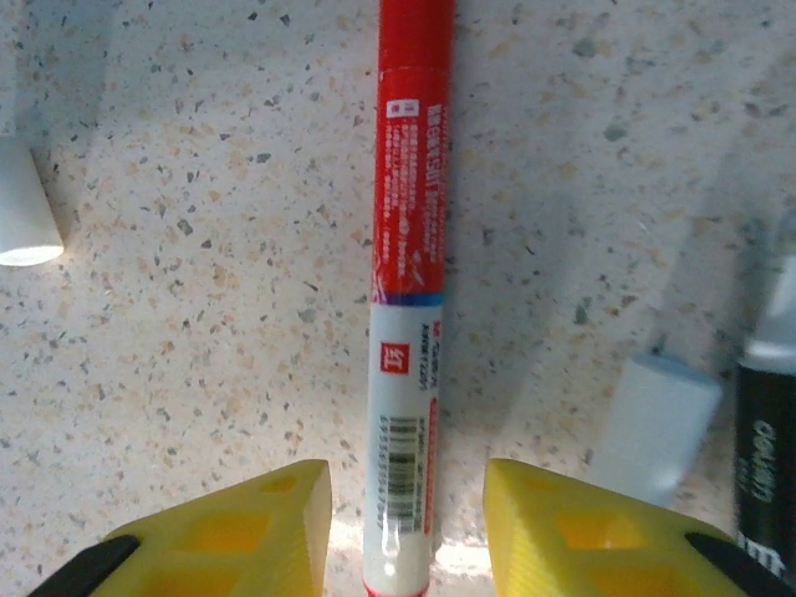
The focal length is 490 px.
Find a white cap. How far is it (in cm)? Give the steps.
Location: (31, 241)
Edge pixels: (31, 158), (31, 264)
Span in the image = 264 - 158 = 106 px
True span ~ 2.9 cm
Distance = focal length * true span / span in the image = 490 * 2.9 / 106 = 13.4 cm
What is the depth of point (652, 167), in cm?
9.4
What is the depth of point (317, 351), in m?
0.12
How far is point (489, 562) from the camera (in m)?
0.11
